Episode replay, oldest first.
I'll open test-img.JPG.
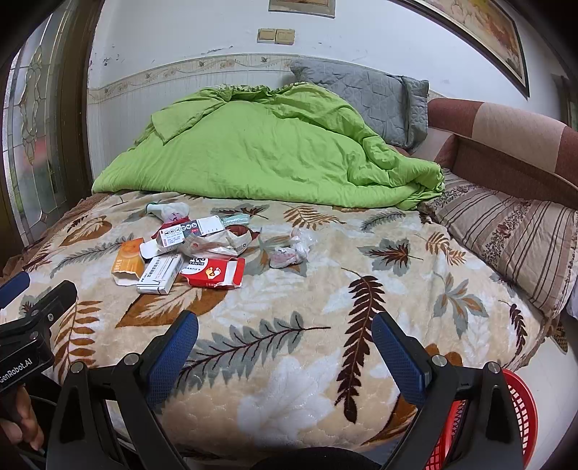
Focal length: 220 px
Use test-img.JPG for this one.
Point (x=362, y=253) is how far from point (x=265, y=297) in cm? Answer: About 22.4 cm
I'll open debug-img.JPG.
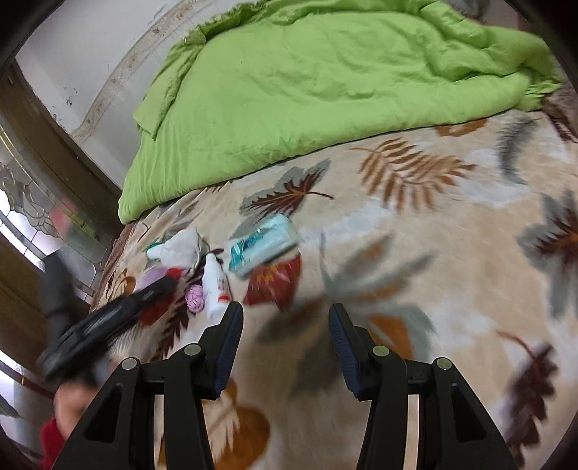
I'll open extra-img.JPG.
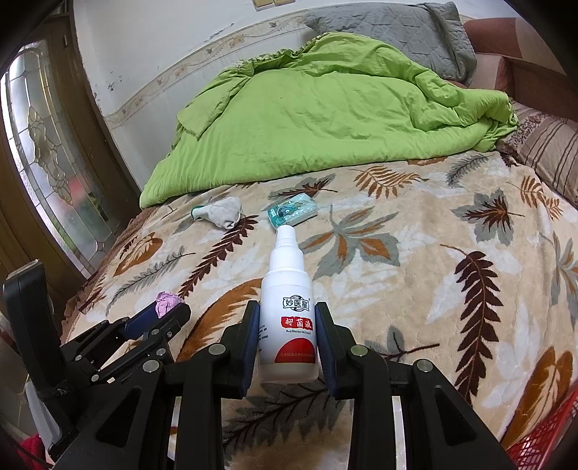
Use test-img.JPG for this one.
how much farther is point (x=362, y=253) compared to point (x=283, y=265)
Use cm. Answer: About 5.9 cm
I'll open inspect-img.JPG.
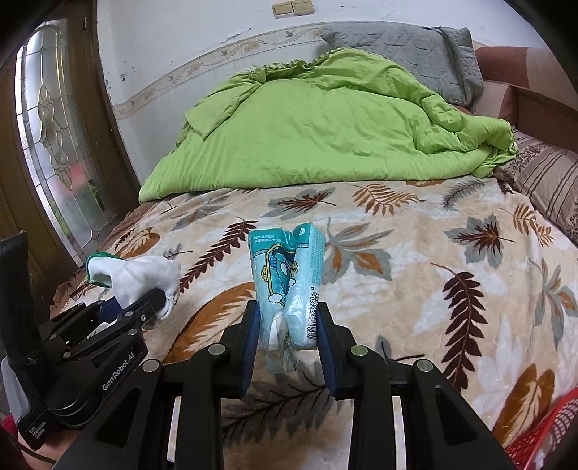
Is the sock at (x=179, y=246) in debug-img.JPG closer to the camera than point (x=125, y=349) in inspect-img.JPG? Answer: No
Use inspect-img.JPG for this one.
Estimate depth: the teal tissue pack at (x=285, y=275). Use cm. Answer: About 12.2 cm
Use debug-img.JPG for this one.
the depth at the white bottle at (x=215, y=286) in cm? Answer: About 23.0 cm
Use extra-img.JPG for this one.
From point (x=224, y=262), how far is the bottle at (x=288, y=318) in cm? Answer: About 25.7 cm
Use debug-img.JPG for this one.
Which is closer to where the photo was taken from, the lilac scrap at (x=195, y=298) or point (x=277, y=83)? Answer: The lilac scrap at (x=195, y=298)
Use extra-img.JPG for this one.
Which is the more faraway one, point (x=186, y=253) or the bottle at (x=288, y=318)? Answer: Point (x=186, y=253)
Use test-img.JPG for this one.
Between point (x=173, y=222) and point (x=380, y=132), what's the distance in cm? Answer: About 89.4 cm
